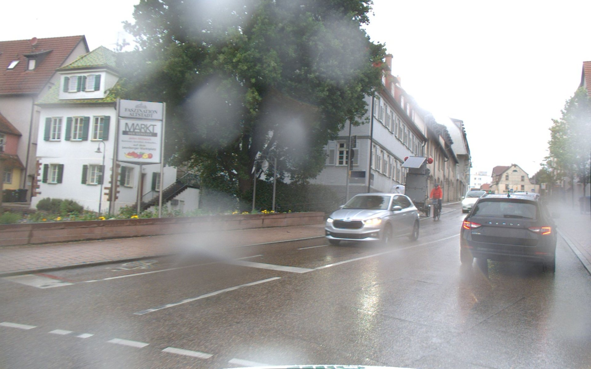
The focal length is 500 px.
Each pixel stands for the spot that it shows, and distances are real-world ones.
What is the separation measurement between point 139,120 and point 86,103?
2307cm

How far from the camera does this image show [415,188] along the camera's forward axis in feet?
101

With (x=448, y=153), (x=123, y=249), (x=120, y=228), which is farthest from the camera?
(x=448, y=153)

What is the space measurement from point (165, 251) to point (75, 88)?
29772mm

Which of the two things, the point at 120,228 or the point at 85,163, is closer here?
the point at 120,228

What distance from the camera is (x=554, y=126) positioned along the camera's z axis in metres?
39.1

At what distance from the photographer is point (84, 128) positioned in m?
35.7

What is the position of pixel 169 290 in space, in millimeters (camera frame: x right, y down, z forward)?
(-1951, 1547, 7424)

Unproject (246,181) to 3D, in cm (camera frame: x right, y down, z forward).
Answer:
(-251, 1, 2318)

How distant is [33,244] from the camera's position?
11501 millimetres

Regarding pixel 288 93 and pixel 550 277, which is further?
pixel 288 93

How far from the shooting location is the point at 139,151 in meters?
15.3

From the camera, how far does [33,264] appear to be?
30.1 feet

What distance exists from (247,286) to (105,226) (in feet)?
22.0

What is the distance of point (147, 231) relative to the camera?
13.8 meters

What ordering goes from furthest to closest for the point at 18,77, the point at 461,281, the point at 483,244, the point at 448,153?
the point at 448,153, the point at 18,77, the point at 483,244, the point at 461,281

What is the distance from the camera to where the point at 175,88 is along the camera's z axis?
20.2 meters

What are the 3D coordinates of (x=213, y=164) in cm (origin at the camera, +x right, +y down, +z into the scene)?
(-390, -74, 2242)

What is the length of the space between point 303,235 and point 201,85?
7.71 m

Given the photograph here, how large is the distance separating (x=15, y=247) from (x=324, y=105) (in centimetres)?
1243

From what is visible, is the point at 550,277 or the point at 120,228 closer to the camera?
the point at 550,277

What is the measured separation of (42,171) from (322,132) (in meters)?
24.1

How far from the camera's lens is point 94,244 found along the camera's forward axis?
12030 mm
